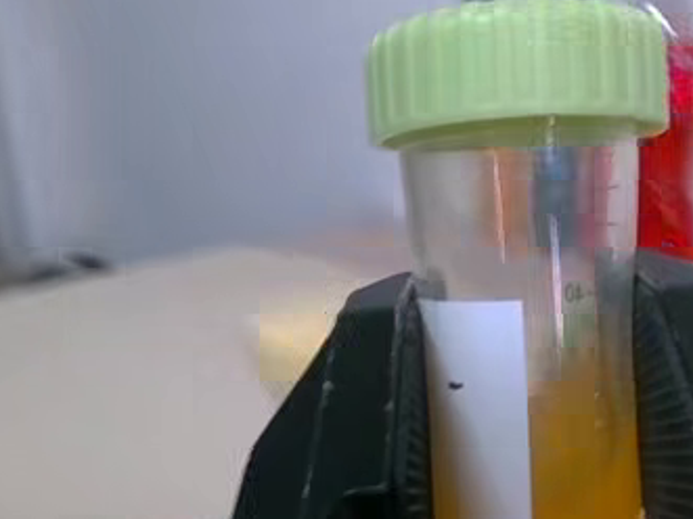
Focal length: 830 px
Prompt: Say the depth of the blank-labelled yellow tube at (522, 260). Give it in cm.
Response: 8.0

Prompt: Say the depth of the surface at (384, 388). Give it in cm.
Response: 7.4

Prompt: Say the depth of the surface at (520, 436). Give it in cm.
Response: 8.2

Prompt: Say the depth of the surface at (547, 11). Give it in cm.
Response: 7.4

Prompt: Say the depth of the surface at (432, 114). Give it in cm.
Response: 7.7

Prompt: Say the depth of the surface at (470, 55). Give it in cm.
Response: 7.5

Prompt: How much is the distance from the blank-labelled yellow tube at (522, 260) to the surface at (470, 55), in cm?
Response: 2.0

Prompt: Compute the depth of the surface at (493, 191) in camera coordinates. Give it in cm.
Response: 8.0

